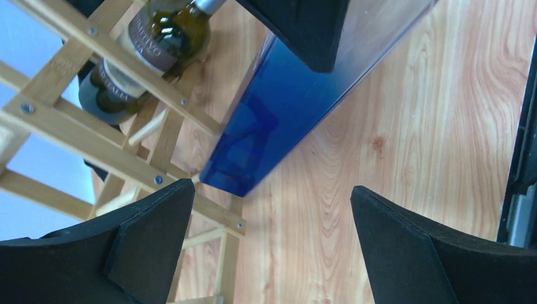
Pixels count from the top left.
Operator: Tool tip moves 10cm along its heading. Still short of the wooden wine rack seen at (38, 113) afterwards?
Robot: no
Operator: Work out how far left or right the wooden wine rack seen at (38, 113) is from the claw. Reply in plain English.
Robot: To be in line with the wooden wine rack seen at (38, 113), the fingertips should slide 16.5cm left.
Operator: How far sideways must you move the gripper to be aligned with the wine bottle seen at (164, 36)? Reply in plain English.
Robot: The sideways correction needed to align the end effector with the wine bottle seen at (164, 36) is 11.5cm left.
Operator: Distance the end effector must still advance to draw even with the wine bottle seen at (164, 36)? Reply in plain English.
Robot: Ignoring sideways offset, the wine bottle seen at (164, 36) is ahead of the fingertips along the approach axis by 18.9cm.
